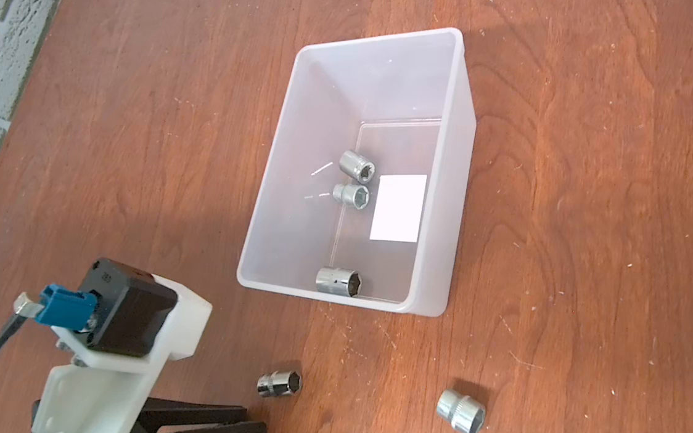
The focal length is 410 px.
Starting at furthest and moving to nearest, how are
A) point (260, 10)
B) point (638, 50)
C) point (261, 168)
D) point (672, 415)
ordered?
point (260, 10) → point (261, 168) → point (638, 50) → point (672, 415)

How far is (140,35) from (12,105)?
0.309 meters

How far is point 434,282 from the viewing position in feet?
0.708

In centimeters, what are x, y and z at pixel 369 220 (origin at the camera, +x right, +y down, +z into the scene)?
(1.8, 0.3, 29.6)

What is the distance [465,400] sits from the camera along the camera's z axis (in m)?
0.210

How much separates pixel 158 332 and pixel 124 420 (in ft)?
0.124

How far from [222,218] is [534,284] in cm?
26.7

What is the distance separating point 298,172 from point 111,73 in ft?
1.325

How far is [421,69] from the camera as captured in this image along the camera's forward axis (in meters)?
0.256

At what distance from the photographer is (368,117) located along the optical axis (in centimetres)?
32.2

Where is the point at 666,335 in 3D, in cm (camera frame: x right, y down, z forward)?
(16.2, 5.6, 18.2)

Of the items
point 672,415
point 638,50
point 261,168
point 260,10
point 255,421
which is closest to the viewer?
point 672,415

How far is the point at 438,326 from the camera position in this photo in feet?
0.811

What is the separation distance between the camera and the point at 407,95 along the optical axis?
0.283 m

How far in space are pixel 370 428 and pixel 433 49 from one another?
21.3cm

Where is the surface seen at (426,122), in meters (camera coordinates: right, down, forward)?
(0.059, -0.062, 0.299)

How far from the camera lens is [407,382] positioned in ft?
0.804

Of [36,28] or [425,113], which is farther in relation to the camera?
[36,28]

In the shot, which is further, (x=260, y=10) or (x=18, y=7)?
(x=18, y=7)

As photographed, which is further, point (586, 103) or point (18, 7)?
point (18, 7)

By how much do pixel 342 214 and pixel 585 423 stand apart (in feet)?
0.654

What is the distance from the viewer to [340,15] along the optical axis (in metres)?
0.393

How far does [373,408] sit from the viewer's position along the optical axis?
25.1cm
